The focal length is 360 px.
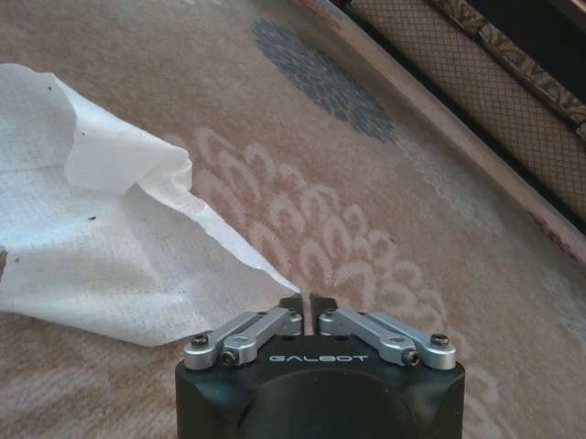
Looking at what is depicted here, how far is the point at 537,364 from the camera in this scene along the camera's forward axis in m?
0.445

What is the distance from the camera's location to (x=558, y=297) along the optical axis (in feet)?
2.276

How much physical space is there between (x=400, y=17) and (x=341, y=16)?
10.71 inches

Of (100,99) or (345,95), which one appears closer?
(100,99)

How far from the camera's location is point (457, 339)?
37.2 centimetres

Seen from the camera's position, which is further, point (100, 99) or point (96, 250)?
point (100, 99)

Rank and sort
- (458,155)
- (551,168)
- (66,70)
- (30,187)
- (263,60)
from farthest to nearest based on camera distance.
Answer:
(551,168) > (458,155) > (263,60) > (66,70) > (30,187)

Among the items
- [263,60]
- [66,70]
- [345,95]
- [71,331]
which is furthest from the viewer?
[345,95]

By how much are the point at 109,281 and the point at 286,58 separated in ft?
1.965

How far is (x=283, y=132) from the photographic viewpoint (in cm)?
45.6

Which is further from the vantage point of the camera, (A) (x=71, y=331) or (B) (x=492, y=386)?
(B) (x=492, y=386)

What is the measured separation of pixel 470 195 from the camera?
0.816 metres

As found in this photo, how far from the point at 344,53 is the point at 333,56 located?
0.139 metres

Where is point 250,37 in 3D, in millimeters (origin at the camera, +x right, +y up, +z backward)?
(-68, 330, -634)

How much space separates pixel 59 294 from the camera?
16.6 cm

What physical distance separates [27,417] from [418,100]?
1.405m

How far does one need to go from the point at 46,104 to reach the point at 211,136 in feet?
0.534

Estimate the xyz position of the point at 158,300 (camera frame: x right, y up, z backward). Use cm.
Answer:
(-7.1, -4.3, -19.6)

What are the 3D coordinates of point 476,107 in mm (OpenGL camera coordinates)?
(844, 515, -1595)

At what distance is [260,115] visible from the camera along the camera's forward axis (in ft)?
1.464

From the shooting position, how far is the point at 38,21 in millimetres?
312

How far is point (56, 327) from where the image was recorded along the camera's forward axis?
6.62 inches

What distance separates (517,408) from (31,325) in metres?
0.419
